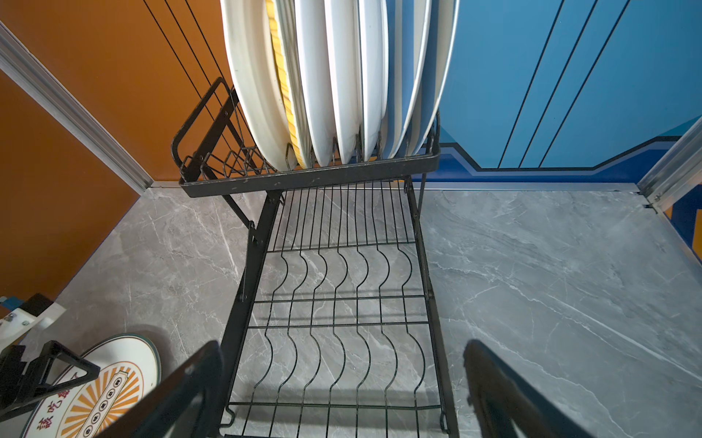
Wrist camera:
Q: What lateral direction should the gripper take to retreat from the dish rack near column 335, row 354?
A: right
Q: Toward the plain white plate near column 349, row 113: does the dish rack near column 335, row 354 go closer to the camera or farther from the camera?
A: closer
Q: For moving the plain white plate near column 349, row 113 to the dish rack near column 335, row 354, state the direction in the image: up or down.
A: down
